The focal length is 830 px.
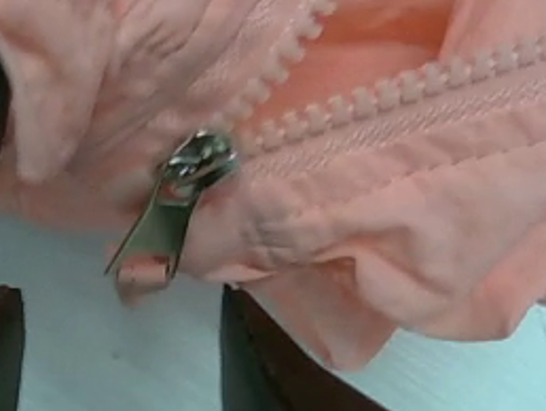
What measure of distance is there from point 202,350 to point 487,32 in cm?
12.3

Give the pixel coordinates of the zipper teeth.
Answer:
(494, 60)

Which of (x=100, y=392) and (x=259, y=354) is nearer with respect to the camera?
(x=259, y=354)

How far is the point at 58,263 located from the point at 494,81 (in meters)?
0.155

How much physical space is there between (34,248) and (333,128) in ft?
0.477

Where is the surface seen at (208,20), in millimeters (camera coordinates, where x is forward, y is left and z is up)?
(101, 8, 22)

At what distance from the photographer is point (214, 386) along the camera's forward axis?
9.72 inches

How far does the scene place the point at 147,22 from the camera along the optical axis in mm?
96

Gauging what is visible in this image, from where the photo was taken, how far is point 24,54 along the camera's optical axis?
0.289 feet

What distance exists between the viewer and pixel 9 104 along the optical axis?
0.293 ft

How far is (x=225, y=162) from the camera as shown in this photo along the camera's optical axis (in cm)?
11.8

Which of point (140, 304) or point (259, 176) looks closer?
point (259, 176)

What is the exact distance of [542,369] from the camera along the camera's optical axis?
0.245m

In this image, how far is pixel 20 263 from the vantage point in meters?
0.250

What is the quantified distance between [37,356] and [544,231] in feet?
0.523

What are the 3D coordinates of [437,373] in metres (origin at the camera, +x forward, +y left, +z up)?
(0.246, -0.046, -0.048)

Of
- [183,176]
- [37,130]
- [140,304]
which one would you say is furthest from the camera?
[140,304]

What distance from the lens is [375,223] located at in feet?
0.429
